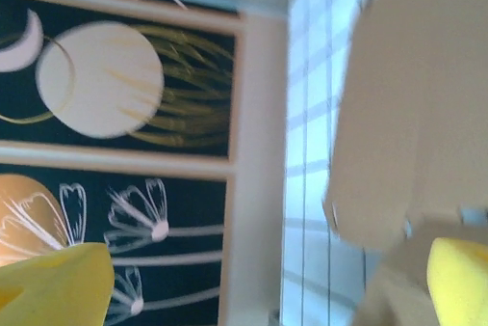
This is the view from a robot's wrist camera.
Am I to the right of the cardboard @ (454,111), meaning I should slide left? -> No
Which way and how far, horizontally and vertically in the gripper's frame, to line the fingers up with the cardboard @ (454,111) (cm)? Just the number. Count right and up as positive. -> 19.0, -8.7
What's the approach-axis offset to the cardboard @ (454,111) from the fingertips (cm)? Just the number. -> 27.4
